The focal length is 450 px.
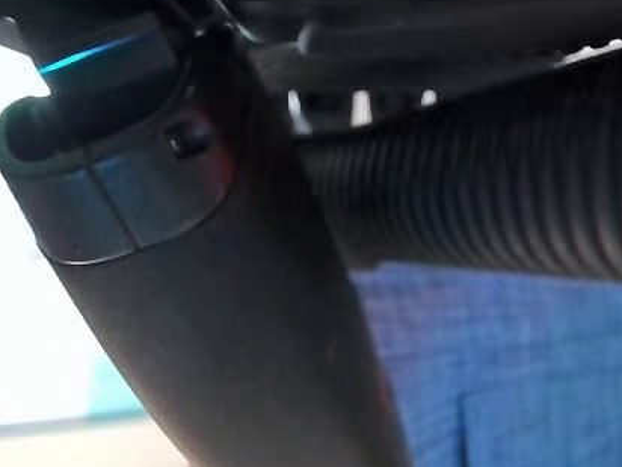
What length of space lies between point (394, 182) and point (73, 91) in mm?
52

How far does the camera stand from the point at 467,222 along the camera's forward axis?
7.4cm

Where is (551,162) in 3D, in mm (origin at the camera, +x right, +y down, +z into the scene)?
(34, -10, 63)

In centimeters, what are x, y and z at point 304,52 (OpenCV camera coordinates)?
(-0.1, -2.6, 6.6)

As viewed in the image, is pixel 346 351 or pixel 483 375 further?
pixel 483 375

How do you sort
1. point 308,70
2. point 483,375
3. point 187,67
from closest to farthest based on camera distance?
point 187,67
point 308,70
point 483,375

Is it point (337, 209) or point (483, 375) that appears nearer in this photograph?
point (337, 209)

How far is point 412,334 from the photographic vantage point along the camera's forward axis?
23.3cm

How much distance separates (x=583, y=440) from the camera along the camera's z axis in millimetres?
286

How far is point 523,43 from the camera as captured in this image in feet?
0.20

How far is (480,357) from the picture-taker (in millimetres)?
255

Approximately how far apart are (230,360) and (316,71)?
50mm

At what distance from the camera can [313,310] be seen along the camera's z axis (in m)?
0.07

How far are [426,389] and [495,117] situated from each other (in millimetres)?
188

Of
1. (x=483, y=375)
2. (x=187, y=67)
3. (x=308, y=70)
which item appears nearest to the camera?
(x=187, y=67)

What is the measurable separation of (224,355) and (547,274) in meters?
0.05

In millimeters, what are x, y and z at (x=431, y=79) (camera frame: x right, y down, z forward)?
(22, -28, 82)

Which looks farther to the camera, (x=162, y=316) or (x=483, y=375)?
(x=483, y=375)

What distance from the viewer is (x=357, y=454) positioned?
3.09 inches

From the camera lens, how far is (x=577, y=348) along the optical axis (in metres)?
0.30

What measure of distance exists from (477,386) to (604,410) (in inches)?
5.13

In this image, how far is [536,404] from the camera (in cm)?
27.1
